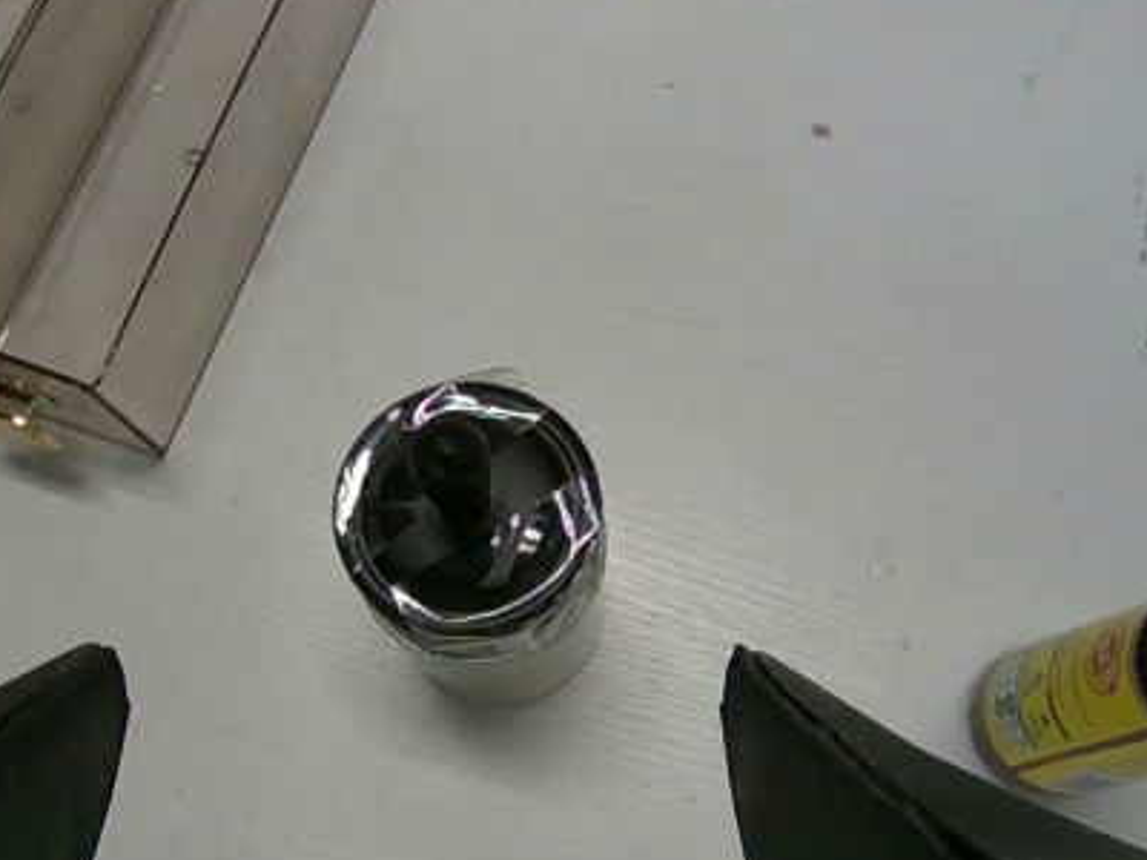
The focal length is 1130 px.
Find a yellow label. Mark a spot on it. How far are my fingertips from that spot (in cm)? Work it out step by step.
Where the fingertips would meet: pixel (421, 678), depth ≈ 14.9 cm
Yellow label: pixel (1062, 715), depth ≈ 27.3 cm
Ahead = object depth − fingertip depth = 27.3 − 14.9 = 12.4 cm
Right of the fingertips ≈ 15.1 cm
Down from the fingertips ≈ 2.3 cm
Distance = √(ahead² + right² + down²) = √(12.4² + 15.1² + 2.3²) = 19.7 cm
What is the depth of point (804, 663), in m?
0.345
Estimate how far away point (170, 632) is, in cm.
37.0
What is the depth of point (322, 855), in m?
0.346
